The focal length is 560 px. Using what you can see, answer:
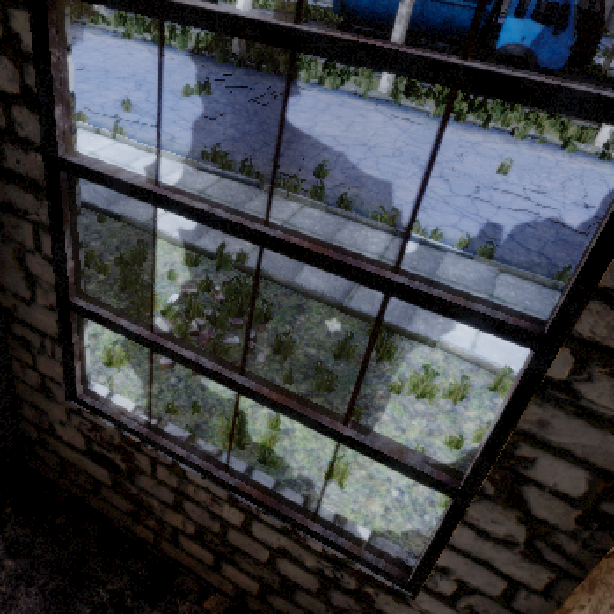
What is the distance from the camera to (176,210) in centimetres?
299

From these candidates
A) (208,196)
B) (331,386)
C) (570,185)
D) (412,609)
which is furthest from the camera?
(570,185)

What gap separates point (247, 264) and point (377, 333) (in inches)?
97.0

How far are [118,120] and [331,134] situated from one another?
19.5 feet

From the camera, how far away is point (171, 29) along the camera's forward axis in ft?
70.9

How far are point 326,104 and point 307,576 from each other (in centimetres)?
1623

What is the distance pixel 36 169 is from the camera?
323cm

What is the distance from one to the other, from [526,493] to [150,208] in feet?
30.2

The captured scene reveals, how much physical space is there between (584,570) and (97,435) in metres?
3.36

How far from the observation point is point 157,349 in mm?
3632

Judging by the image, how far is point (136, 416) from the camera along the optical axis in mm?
4315

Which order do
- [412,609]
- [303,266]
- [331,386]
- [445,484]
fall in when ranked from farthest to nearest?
[303,266] > [331,386] > [412,609] > [445,484]

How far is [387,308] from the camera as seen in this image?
31.0ft

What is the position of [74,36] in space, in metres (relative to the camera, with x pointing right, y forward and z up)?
(-9.00, 20.35, 10.50)

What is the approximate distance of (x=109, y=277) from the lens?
28.6ft

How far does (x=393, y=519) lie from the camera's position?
6.30m

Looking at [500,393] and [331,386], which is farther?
[500,393]

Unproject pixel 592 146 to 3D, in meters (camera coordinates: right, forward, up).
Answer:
(8.58, 18.43, 4.97)

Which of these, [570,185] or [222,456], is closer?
[222,456]

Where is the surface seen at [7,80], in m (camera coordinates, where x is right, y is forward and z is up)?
(-1.71, 2.97, 1.30)

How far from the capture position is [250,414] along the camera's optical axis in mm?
7056

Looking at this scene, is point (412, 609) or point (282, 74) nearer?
point (412, 609)

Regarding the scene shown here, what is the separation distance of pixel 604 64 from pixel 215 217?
31.4 meters
